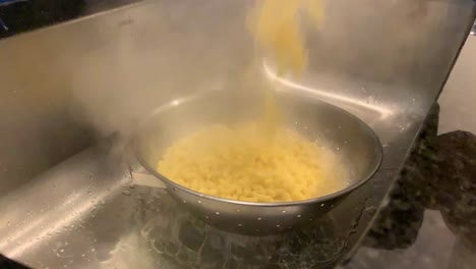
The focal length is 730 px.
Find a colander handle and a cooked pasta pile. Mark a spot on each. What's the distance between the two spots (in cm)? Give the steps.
Colander handle: pixel (141, 173), depth ~ 83.8 cm
Cooked pasta pile: pixel (251, 165), depth ~ 80.0 cm
Offset across the image ~ 12.5 cm
Depth offset = 83.8 - 80.0 = 3.8 cm
Straight-line distance = sqrt(offset across the image**2 + depth offset**2) = sqrt(12.5**2 + 3.8**2) = 13.1 cm
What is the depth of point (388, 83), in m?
0.96
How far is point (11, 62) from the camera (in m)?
0.70
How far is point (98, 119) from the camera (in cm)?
81.6
